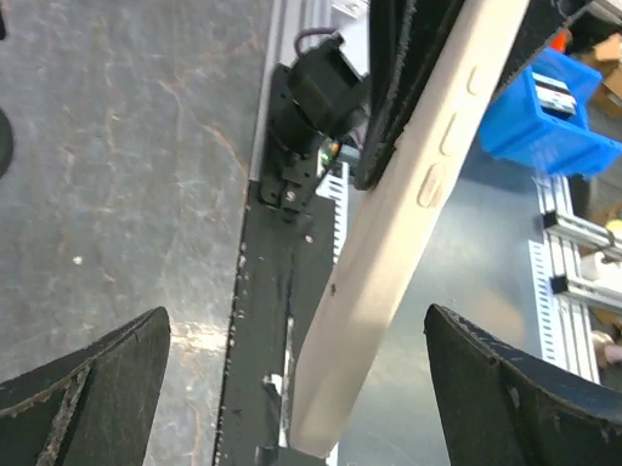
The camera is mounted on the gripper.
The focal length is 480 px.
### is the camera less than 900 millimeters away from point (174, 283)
yes

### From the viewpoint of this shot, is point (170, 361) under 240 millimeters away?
no

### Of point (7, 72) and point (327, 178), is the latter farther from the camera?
yes

